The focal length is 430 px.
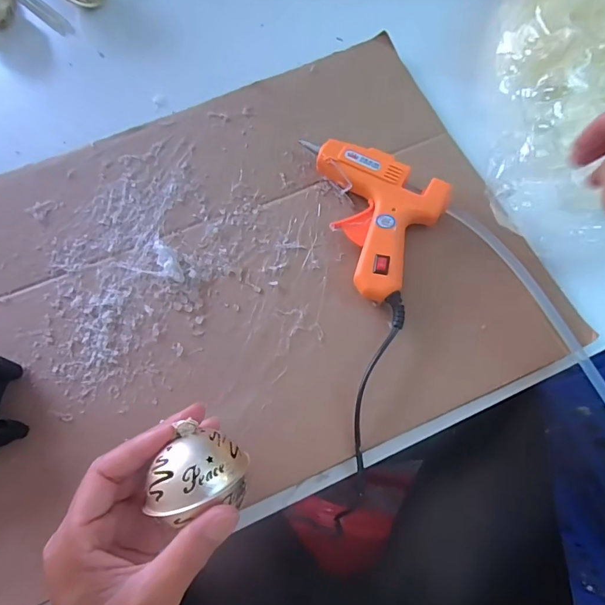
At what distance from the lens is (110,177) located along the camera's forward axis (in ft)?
1.224

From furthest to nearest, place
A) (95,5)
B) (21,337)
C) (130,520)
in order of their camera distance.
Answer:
(95,5), (21,337), (130,520)

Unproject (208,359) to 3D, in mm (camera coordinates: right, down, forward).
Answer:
(-73, 44, 330)

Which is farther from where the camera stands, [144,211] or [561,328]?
[144,211]

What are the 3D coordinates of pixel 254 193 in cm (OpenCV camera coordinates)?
(-4.2, -9.6, 36.8)

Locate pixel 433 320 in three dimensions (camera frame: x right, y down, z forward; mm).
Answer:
(100, 14, 328)

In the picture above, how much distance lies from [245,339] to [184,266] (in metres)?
0.079

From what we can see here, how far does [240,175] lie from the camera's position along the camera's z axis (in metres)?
0.373

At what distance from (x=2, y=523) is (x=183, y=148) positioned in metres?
0.321

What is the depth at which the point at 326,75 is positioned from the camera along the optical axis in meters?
0.394

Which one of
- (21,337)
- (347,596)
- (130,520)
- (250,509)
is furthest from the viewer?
(347,596)

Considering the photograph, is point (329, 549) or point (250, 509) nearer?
point (250, 509)

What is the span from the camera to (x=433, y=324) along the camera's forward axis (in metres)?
0.327

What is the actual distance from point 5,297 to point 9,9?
32.0 centimetres

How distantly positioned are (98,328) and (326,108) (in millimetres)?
276

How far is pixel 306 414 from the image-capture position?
313 mm

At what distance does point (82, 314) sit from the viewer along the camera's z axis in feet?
1.116

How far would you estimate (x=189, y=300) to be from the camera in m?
0.342

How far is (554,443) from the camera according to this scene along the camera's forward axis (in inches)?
22.18

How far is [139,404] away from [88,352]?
0.196ft

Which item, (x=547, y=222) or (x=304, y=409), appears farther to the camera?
(x=547, y=222)

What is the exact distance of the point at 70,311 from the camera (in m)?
0.344

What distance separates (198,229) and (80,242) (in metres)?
0.100
